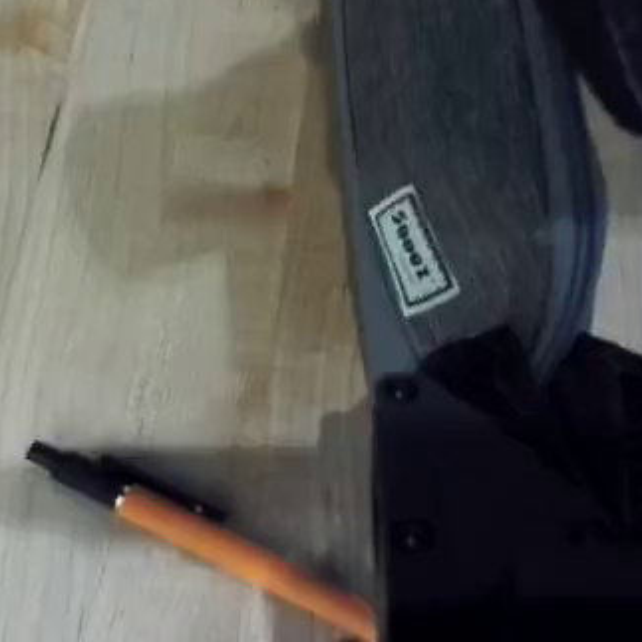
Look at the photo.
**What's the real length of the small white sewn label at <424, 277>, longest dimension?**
Estimated 3.7 centimeters.

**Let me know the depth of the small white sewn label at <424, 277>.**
It's about 22.2 centimeters away.

